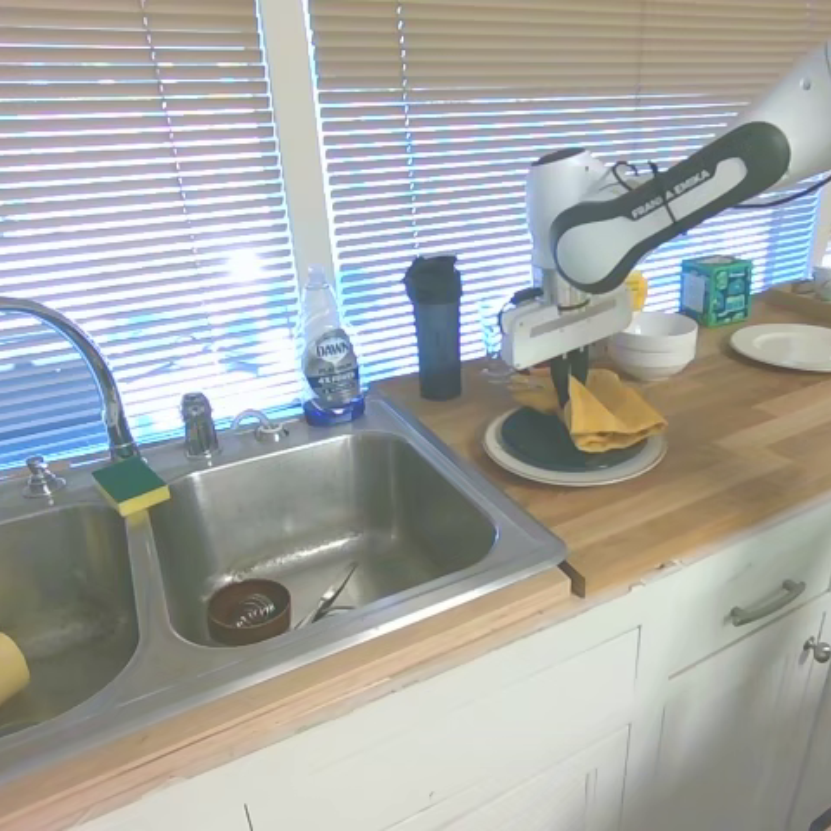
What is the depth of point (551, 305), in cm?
88.5
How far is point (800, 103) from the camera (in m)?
0.61
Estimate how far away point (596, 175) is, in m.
0.79
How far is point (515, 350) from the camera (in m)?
0.89
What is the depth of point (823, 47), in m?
0.61
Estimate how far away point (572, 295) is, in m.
0.87
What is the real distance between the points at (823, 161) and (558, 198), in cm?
28.2
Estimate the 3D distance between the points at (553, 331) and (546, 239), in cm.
12.3
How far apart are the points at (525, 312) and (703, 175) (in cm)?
28.8
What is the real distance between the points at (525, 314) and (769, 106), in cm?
35.5
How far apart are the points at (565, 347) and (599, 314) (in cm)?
6.6
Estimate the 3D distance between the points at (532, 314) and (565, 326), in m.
0.06
